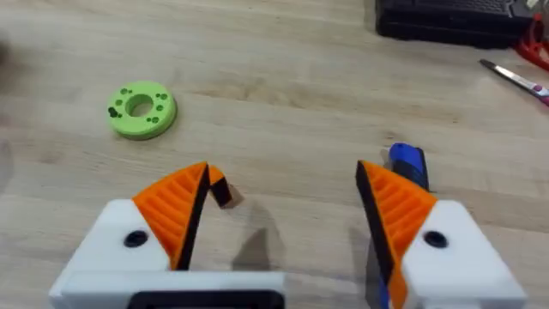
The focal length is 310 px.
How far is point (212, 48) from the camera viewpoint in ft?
1.66

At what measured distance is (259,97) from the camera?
0.47 m

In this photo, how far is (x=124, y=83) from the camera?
472 millimetres

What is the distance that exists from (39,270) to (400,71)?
55.4 centimetres

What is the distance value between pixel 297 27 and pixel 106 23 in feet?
1.04

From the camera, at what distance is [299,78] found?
487 millimetres

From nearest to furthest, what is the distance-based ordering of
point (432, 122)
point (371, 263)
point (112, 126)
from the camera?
point (371, 263) → point (112, 126) → point (432, 122)

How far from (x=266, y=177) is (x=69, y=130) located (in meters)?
0.28

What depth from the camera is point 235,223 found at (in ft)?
1.28

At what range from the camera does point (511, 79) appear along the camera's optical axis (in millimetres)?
490

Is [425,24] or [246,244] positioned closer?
[246,244]

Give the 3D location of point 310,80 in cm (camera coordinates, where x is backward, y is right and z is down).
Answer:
(-48.6, 4.9, -10.8)

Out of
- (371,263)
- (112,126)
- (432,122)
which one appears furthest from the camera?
(432,122)

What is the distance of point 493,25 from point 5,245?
0.73 m

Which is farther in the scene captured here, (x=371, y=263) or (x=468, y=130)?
(x=468, y=130)

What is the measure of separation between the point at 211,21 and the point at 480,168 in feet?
1.55

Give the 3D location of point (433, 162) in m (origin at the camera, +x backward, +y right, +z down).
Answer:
(-0.433, 0.214, 0.018)

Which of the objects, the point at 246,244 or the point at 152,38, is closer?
the point at 246,244

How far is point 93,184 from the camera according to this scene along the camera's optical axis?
404mm

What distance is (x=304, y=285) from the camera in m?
0.36

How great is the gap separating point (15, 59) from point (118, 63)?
0.522 feet

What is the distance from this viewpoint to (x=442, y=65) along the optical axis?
506 mm

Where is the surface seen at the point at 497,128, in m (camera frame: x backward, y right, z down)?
(-0.460, 0.322, -0.031)
